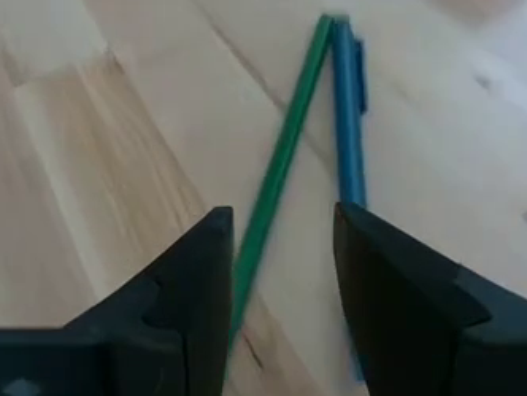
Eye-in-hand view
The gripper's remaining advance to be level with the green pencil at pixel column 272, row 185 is 7 cm.
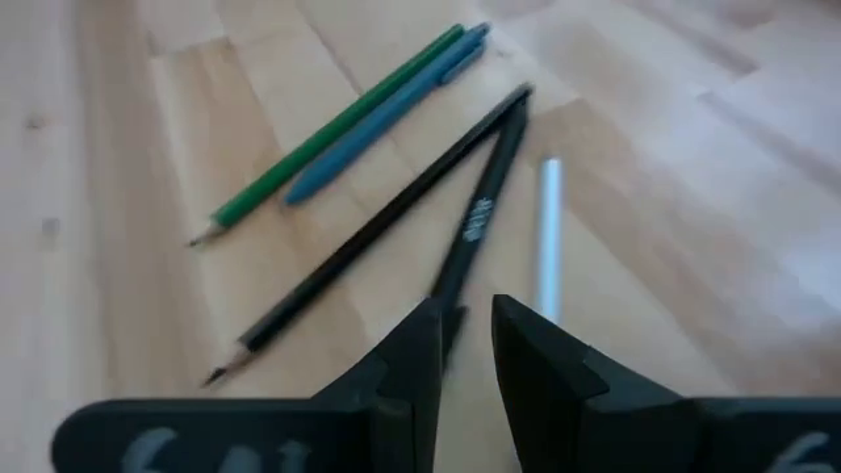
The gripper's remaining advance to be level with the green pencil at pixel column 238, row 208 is 6 cm.
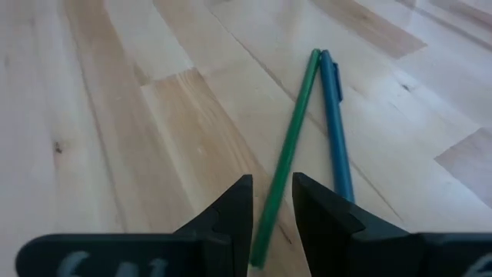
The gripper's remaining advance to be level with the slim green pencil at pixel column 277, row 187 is 2 cm.
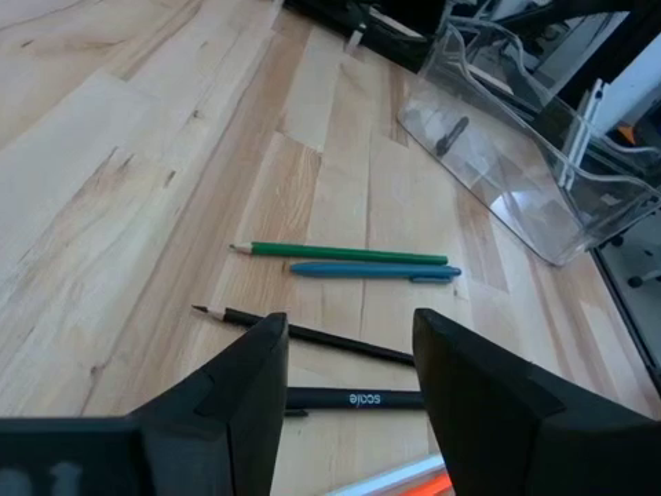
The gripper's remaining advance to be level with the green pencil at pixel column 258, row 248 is 16 cm.
